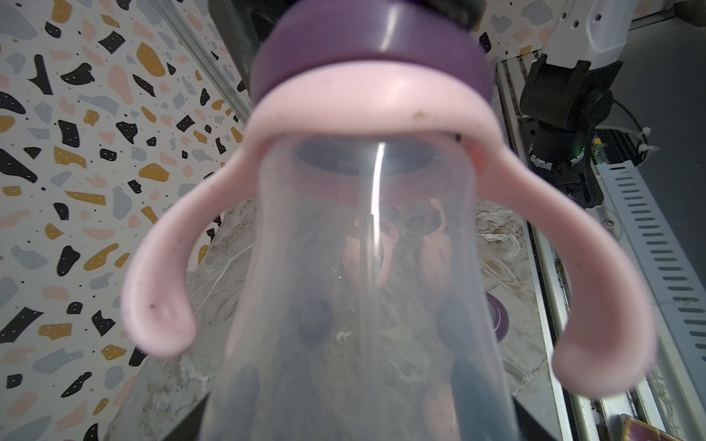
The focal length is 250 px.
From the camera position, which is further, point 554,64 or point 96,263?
point 96,263

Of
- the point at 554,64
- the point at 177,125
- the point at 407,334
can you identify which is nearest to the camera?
the point at 407,334

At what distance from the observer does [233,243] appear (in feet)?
2.054

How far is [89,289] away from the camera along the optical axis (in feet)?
1.555

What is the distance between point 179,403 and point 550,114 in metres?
0.705

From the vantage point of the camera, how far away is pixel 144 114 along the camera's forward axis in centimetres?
56.4

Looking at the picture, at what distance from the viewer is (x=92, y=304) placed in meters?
0.477

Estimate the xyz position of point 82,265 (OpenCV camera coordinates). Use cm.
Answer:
(-50.6, 6.2, 46.6)

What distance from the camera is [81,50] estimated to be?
476 mm

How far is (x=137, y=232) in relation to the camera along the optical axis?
549mm

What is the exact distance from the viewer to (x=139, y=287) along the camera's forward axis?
0.063 metres

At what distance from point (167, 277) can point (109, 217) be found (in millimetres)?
622

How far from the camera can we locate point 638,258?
30.6cm

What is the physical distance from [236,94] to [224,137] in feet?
0.432

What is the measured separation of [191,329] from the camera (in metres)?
0.072

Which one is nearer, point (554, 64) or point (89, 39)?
point (554, 64)

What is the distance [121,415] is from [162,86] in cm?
67.1

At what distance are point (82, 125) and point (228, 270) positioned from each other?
376 millimetres

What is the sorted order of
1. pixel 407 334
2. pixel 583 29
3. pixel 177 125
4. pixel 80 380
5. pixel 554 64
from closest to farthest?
pixel 407 334 → pixel 583 29 → pixel 554 64 → pixel 80 380 → pixel 177 125

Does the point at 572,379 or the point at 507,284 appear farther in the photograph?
the point at 507,284

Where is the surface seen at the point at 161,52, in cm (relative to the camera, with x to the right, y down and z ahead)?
(-45.5, -40.4, 59.8)

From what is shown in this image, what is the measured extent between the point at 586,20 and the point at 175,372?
0.769m

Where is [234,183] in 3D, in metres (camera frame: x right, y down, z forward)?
(-0.031, -0.012, 0.067)
